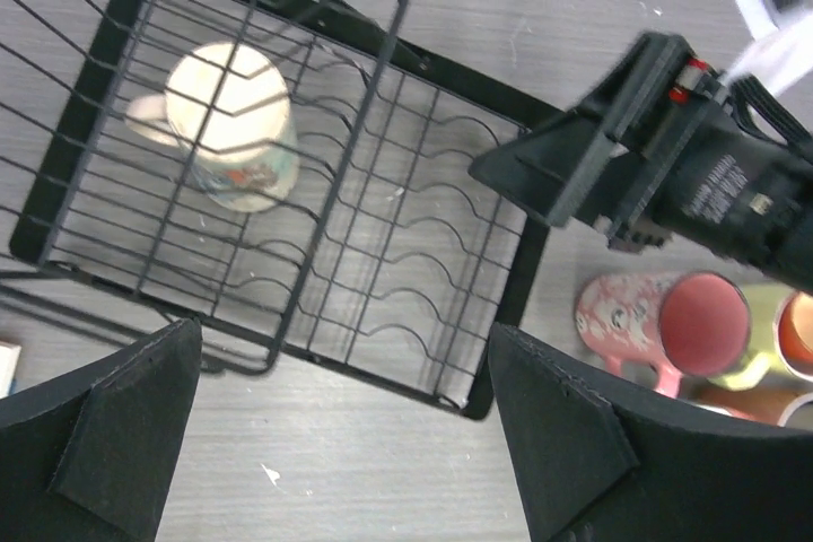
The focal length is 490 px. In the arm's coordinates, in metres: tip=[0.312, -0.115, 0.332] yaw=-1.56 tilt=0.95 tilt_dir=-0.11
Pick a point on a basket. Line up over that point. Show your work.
Basket: pixel (360, 279)
Going straight down, the gripper lands at: (293, 316)
Offset right in the picture ~ 0.060 m
Offset up in the picture ~ 0.034 m
Picture right, in the arm's axes = (cos(yaw), sin(yaw)) = (cos(-1.56), sin(-1.56)) = (0.011, -1.000)
Picture up, in the arm's axes = (-sin(yaw), cos(yaw)) = (1.000, 0.011)
Move = offset right * picture right + offset up * picture up = 0.060 * (0.011, -1.000) + 0.034 * (1.000, 0.011) = (0.035, -0.060) m
Target = tip + move = (0.312, -0.115) + (0.035, -0.060) = (0.347, -0.175) m
Length of the move = sqrt(0.035**2 + (-0.060)**2) = 0.069 m
Lined up already (within 0.02 m)? 0.069 >= 0.02, so no
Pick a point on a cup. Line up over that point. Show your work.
Cup: pixel (699, 322)
Going straight down, the gripper lands at: (293, 316)
Offset right in the picture ~ 0.354 m
Offset up in the picture ~ -0.005 m
Picture right, in the arm's axes = (cos(yaw), sin(yaw)) = (cos(-1.56), sin(-1.56)) = (0.011, -1.000)
Picture up, in the arm's axes = (-sin(yaw), cos(yaw)) = (1.000, 0.011)
Move = offset right * picture right + offset up * picture up = 0.354 * (0.011, -1.000) + (-0.005) * (1.000, 0.011) = (-0.001, -0.354) m
Target = tip + move = (0.312, -0.115) + (-0.001, -0.354) = (0.311, -0.469) m
Length of the move = sqrt((-0.001)**2 + (-0.354)**2) = 0.354 m
Lined up already (within 0.02 m)? 0.354 >= 0.02, so no
